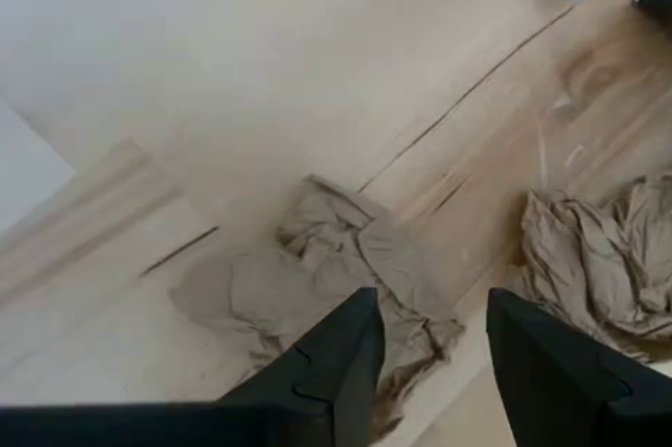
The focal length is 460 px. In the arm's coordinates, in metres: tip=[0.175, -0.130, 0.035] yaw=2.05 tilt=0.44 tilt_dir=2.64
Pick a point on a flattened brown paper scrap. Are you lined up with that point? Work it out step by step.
Flattened brown paper scrap: pixel (321, 266)
Going straight down, the gripper lands at: (384, 278)
Gap right in the picture ≈ -0.020 m
Gap up in the picture ≈ 0.006 m
Picture right, in the arm's axes = (cos(yaw), sin(yaw)) = (cos(2.05), sin(2.05)) = (-0.461, 0.887)
Picture up, in the arm's axes = (-sin(yaw), cos(yaw)) = (-0.887, -0.461)
Move = gap right × picture right + gap up × picture up = -0.020 × (-0.461, 0.887) + 0.006 × (-0.887, -0.461) = (0.004, -0.021) m
Target = tip + move = (0.175, -0.130) + (0.004, -0.021) = (0.179, -0.151) m
Length of the move = √(0.004² + (-0.021)²) = 0.021 m
Lined up (within 0.02 m)? 0.021 ≥ 0.02, so no
